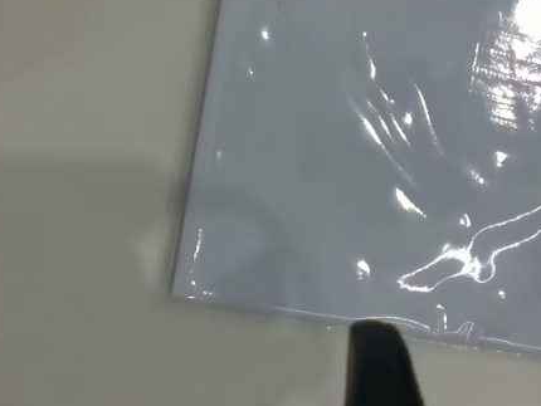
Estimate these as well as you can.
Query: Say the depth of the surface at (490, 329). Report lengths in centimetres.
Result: 32.7
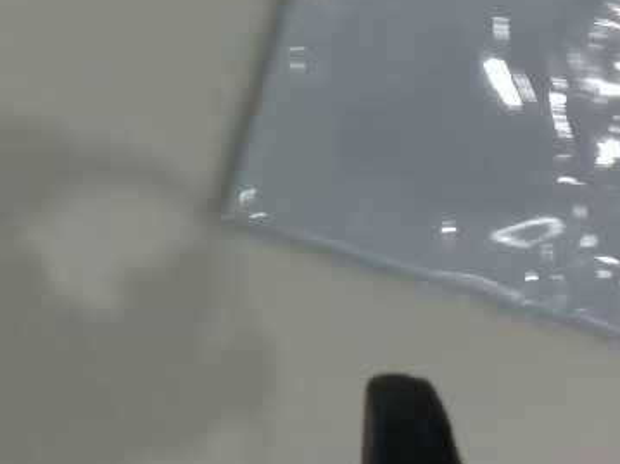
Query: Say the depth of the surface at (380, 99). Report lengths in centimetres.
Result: 35.9
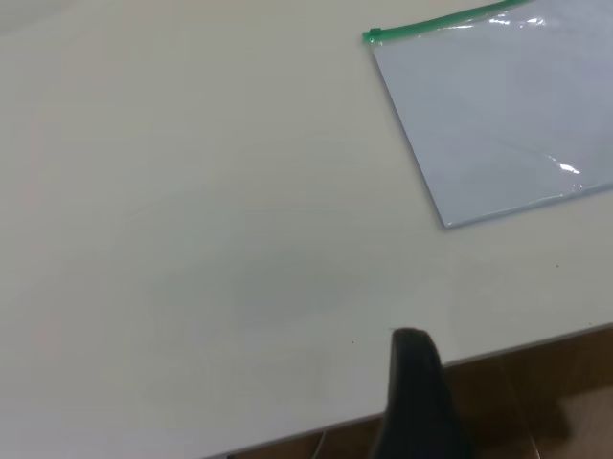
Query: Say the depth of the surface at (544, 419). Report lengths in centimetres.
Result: 118.9
